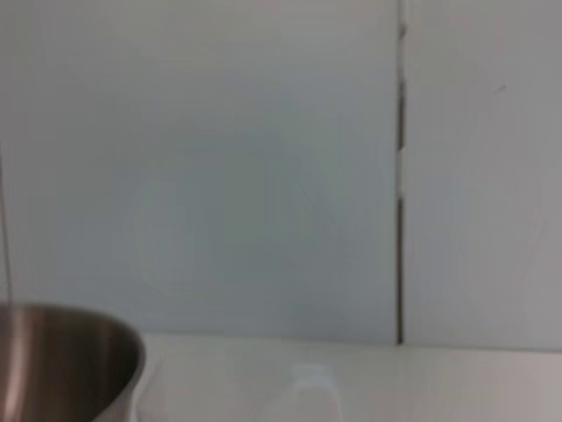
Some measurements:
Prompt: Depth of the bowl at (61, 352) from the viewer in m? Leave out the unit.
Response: 0.281

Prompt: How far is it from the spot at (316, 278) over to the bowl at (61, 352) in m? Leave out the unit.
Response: 0.252

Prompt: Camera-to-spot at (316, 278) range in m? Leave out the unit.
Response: 0.486

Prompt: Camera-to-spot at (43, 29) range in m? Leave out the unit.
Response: 0.516

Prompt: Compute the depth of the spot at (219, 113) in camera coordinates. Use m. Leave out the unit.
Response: 0.484

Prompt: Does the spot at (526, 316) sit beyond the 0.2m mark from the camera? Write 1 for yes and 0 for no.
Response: 1

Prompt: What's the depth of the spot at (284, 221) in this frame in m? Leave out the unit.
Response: 0.485

